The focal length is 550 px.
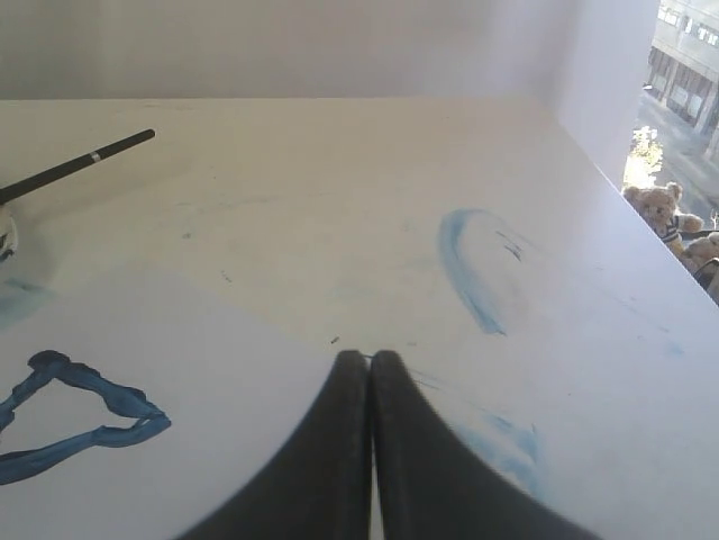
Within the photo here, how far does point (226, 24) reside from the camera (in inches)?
27.98

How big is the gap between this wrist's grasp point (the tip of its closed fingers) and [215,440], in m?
0.199

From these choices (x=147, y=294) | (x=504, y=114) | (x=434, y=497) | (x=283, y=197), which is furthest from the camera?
(x=504, y=114)

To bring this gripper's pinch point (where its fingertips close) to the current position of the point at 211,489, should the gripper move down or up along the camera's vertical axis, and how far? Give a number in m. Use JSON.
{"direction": "down", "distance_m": 0.084}

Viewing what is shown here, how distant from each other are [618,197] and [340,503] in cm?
53.2

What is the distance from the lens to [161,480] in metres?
0.271

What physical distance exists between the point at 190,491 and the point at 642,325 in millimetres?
301

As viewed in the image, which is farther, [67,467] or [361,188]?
[361,188]

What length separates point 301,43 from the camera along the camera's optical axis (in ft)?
2.391

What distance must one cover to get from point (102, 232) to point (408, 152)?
0.312 meters

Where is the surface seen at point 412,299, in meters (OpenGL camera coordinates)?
(0.039, -0.039, -0.391)

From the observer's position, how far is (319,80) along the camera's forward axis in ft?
2.483

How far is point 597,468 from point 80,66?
741 mm

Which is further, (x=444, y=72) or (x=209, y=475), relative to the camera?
(x=444, y=72)

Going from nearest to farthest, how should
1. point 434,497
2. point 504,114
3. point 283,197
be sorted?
1. point 434,497
2. point 283,197
3. point 504,114

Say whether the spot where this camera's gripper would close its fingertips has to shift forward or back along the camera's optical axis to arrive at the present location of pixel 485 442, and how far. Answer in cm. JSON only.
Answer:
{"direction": "forward", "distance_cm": 17.6}

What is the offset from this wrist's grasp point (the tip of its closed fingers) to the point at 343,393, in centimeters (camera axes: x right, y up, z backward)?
(-0.4, 0.7, 2.0)

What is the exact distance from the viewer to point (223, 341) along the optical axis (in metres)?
0.351

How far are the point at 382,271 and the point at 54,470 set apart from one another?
9.38 inches

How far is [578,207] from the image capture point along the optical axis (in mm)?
511

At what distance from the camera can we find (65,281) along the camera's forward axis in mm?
394

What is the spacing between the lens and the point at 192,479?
0.273 m

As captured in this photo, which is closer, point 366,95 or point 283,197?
point 283,197

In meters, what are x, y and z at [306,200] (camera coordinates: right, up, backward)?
(-0.047, 0.040, -0.501)

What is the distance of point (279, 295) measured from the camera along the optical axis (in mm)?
390

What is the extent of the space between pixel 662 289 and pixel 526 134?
29.0 cm

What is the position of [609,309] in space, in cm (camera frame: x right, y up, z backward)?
(17.6, -4.6, -39.1)
